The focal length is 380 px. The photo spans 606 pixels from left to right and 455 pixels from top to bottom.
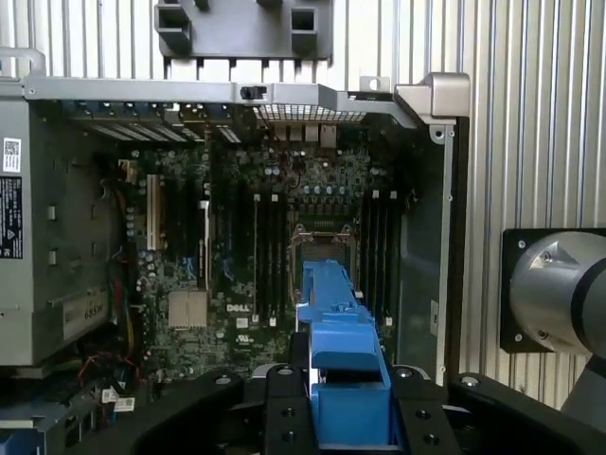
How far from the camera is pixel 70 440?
1.152 ft

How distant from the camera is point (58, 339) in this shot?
33.1cm

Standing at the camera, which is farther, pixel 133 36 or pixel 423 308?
pixel 133 36

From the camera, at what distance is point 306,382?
112 mm

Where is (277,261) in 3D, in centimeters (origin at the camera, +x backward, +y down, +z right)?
(-43.7, 3.3, -2.9)

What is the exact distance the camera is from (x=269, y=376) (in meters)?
0.110

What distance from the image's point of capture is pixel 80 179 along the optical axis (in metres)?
0.358

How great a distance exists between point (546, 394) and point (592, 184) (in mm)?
276

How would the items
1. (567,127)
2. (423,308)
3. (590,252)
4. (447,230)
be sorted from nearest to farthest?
(447,230) → (423,308) → (590,252) → (567,127)

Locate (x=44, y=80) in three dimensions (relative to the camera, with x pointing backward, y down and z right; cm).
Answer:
(-28.3, -11.7, -19.8)

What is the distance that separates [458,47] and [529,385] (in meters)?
0.439

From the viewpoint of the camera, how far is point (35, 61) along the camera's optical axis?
0.316m

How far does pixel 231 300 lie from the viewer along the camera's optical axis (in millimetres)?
438

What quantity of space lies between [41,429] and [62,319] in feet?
0.299

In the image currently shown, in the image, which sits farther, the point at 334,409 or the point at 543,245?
the point at 543,245

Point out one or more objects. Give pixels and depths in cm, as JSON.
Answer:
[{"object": "motherboard", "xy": [237, 245], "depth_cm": 43.4}]

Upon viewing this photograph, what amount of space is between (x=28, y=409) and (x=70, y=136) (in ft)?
0.804

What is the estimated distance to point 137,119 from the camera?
0.323 meters
